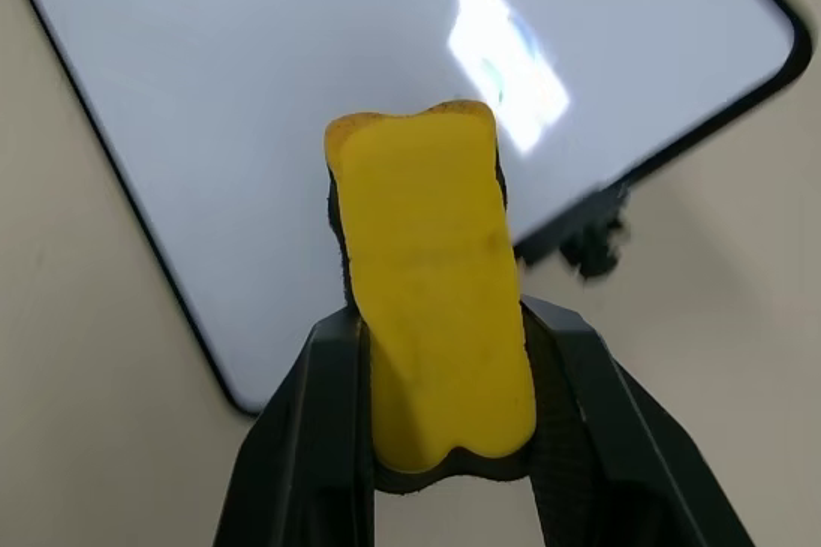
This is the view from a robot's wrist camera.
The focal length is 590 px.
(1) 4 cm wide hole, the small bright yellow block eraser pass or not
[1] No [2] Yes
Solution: 2
